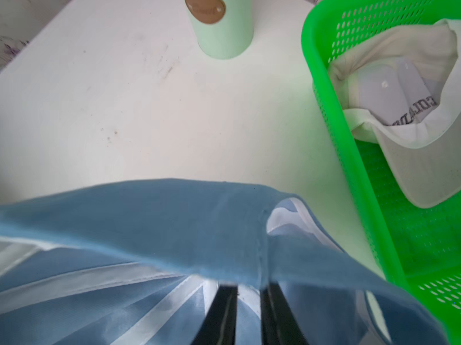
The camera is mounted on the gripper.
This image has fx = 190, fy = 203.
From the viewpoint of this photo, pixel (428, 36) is 24.8cm away.
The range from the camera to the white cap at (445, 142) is 23.5cm.
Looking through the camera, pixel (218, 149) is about 31.6cm away.
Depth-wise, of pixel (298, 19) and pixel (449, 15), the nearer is pixel (449, 15).
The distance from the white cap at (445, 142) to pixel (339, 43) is 19.3cm.
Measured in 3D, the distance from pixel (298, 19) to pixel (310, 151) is 23.8cm.
